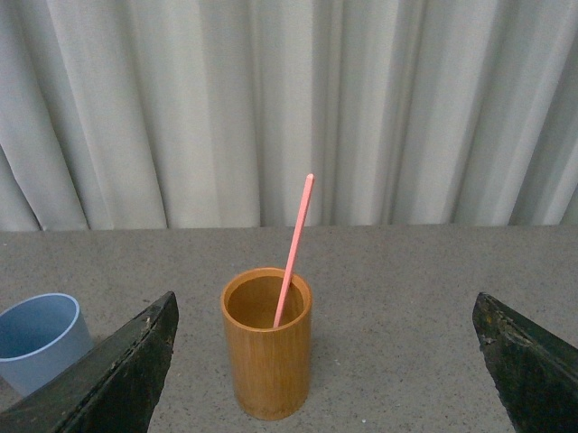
- What is the depth value of the spot at pixel (312, 383)? No need to be exact. Tell me briefly.
- 382 mm.
- So how far is the spot at pixel (296, 205) from the spot at pixel (78, 312)? No need to be exact. Answer in a sentence.
- I get 407 mm.
- please estimate depth for the spot at pixel (534, 20)
No need to be exact. Tell me briefly.
- 512 mm, roughly.
- Depth to the spot at pixel (200, 32), please. No need to be exact. Tell me briefly.
- 481 mm, roughly.
- If I'm looking through this camera, how far away is the spot at pixel (296, 205)? No need to be exact. Tell me briefly.
- Roughly 659 mm from the viewpoint.
- How far is the spot at pixel (78, 312) from me, looking through this camera? No need to be exact. Tell me briefly.
- Somewhere near 328 mm.
- Of the spot at pixel (140, 236) and the spot at pixel (95, 366), which one is farther from the camera? Answer in a sentence.
- It's the spot at pixel (140, 236).
- Report the point-to-point distance between the spot at pixel (140, 236) and the spot at pixel (312, 383). No need to be exact. Answer in a sentence.
- It's about 403 mm.
